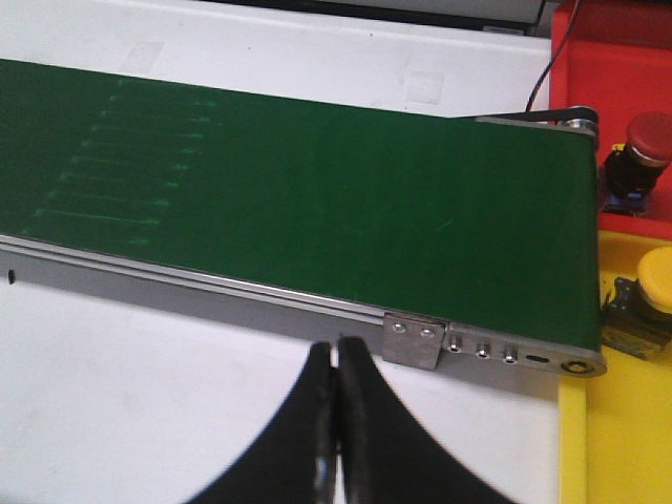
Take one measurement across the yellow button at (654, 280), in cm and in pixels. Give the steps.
Physical size: about 3.2 cm
Opposite edges: (654, 249), (654, 308)
Apparent size = 308 - 249 = 59 px
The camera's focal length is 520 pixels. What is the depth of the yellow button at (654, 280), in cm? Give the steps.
Depth = focal length * physical size / apparent size = 520 * 3.2 / 59 = 28.2 cm
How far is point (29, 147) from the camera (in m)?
0.36
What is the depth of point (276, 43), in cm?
51.7
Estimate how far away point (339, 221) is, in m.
0.31
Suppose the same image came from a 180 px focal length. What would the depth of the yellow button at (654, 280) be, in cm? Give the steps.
Depth = focal length * physical size / apparent size = 180 * 3.2 / 59 = 9.8 cm
